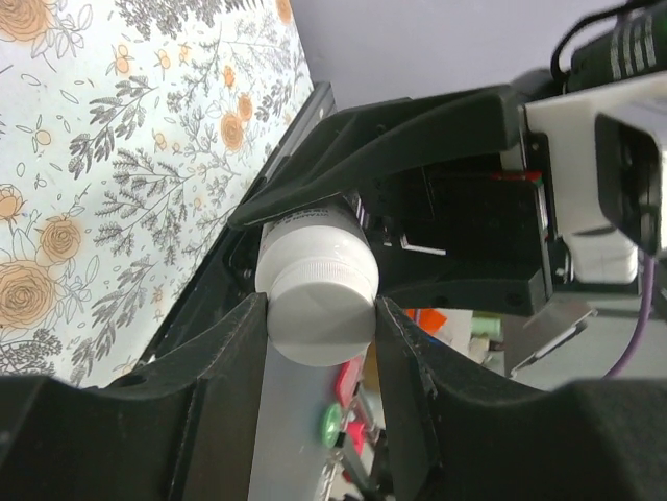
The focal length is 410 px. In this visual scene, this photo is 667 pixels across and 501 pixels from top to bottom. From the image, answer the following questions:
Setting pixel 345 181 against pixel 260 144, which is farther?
pixel 260 144

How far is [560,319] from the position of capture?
2.446ft

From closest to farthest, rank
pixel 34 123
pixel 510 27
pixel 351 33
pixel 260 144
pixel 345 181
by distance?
1. pixel 345 181
2. pixel 34 123
3. pixel 260 144
4. pixel 510 27
5. pixel 351 33

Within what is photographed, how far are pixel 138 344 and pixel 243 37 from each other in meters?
0.340

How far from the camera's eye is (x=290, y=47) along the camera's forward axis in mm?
549

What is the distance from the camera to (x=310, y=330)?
141 mm

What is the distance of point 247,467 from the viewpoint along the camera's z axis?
0.369 ft

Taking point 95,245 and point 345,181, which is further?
point 95,245

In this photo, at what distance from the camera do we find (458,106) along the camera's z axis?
14.5cm

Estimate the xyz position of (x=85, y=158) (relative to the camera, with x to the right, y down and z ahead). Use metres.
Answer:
(-0.165, -0.066, 0.280)

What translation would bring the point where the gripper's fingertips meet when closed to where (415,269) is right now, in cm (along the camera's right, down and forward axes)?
(4.6, -1.0, 5.2)

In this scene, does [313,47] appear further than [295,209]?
Yes

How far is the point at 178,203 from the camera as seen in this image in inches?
14.36

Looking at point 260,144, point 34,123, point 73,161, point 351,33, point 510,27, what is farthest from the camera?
point 351,33

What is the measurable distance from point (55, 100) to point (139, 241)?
0.113m

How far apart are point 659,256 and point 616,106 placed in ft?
0.170

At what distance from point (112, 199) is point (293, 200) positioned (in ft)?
0.635

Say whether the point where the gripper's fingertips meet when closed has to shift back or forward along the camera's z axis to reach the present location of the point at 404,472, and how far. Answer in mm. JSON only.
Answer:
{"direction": "back", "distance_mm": 55}

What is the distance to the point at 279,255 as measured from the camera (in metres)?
0.153

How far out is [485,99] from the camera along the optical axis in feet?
0.458

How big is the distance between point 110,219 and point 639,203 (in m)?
0.311

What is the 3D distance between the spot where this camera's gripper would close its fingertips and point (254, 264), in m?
0.334

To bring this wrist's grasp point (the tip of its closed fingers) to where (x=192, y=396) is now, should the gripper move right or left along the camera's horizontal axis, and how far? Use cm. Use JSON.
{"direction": "left", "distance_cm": 2.0}

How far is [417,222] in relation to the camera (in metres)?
0.212

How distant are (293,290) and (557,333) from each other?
0.725 metres

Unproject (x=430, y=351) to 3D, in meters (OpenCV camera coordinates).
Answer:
(0.023, 0.022, 0.091)

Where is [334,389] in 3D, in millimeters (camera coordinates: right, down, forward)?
(16, 253, 765)
